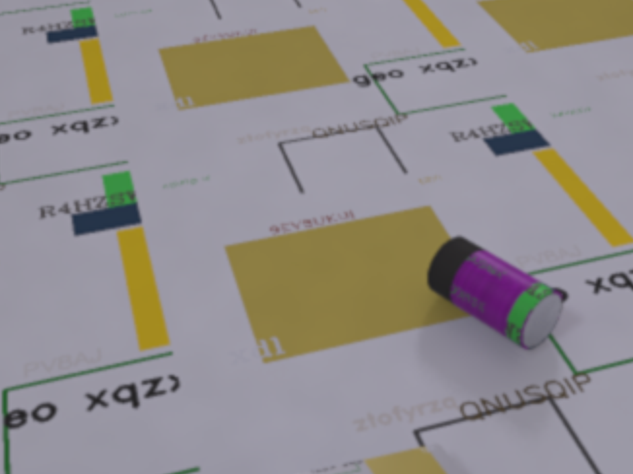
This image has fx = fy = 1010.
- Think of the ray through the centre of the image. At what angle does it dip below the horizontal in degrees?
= 37
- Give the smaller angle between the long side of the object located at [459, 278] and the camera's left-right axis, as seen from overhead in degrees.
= 49
